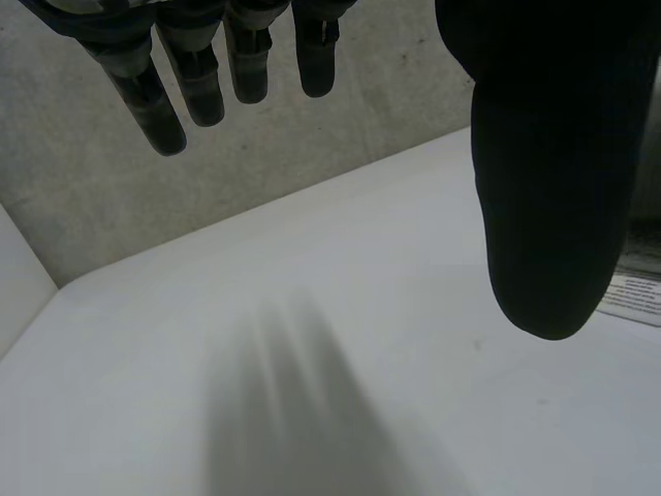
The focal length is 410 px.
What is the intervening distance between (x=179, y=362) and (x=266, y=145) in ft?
1.431

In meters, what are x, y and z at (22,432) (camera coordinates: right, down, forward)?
(-0.231, 0.135, 0.301)

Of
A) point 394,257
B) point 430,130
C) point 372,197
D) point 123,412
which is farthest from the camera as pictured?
point 430,130

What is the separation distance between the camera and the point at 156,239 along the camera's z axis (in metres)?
0.666

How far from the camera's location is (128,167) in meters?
0.621

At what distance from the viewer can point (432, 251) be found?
1.162 feet

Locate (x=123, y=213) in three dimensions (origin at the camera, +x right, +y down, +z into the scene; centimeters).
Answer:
(-33.0, -6.0, 64.0)

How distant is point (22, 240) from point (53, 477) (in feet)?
1.585

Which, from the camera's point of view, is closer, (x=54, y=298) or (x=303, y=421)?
(x=303, y=421)

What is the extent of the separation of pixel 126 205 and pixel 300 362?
0.498 metres

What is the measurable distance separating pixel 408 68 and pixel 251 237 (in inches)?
15.94

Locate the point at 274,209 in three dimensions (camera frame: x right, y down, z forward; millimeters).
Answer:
(-91, -67, 644)

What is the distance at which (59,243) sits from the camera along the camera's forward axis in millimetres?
629

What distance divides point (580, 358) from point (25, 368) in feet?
1.587

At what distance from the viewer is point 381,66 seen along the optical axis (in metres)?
0.677

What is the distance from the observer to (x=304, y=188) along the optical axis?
706mm

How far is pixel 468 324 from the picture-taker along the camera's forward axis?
252 millimetres

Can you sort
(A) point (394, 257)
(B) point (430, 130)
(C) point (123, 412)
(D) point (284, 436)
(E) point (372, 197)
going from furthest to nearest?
1. (B) point (430, 130)
2. (E) point (372, 197)
3. (A) point (394, 257)
4. (C) point (123, 412)
5. (D) point (284, 436)

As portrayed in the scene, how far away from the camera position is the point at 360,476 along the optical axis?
180 mm

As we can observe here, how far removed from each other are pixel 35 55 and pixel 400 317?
60.7cm

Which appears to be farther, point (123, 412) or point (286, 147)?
point (286, 147)

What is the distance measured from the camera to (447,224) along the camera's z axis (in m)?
0.396

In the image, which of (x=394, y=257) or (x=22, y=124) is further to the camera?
(x=22, y=124)
